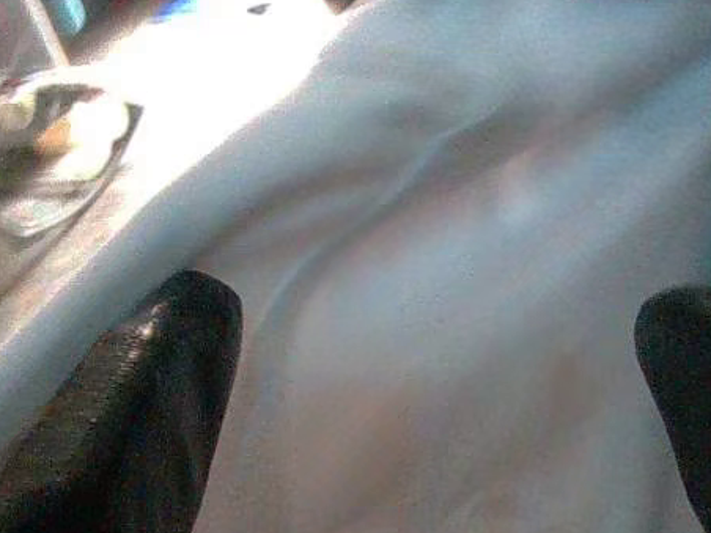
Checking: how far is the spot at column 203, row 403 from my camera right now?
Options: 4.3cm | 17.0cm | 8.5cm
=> 8.5cm
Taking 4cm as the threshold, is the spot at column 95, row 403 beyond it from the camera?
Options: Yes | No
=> Yes
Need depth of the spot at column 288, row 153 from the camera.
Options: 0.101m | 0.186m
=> 0.101m
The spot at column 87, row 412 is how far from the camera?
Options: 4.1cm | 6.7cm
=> 6.7cm
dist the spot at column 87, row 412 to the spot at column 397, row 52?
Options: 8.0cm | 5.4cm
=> 8.0cm
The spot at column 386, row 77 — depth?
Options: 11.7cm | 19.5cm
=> 11.7cm
